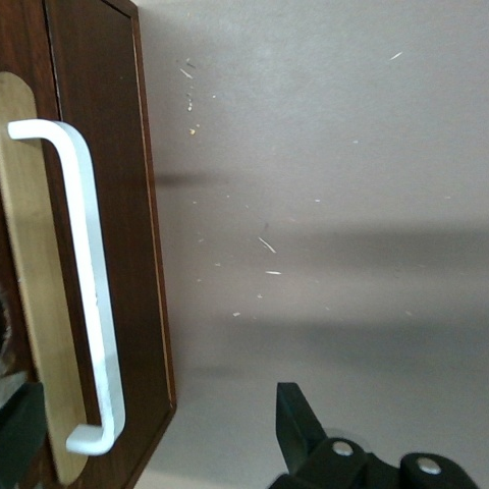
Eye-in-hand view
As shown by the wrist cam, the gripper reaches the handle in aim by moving down.
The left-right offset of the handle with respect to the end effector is 4 centimetres left.
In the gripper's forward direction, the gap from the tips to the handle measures 3 centimetres.
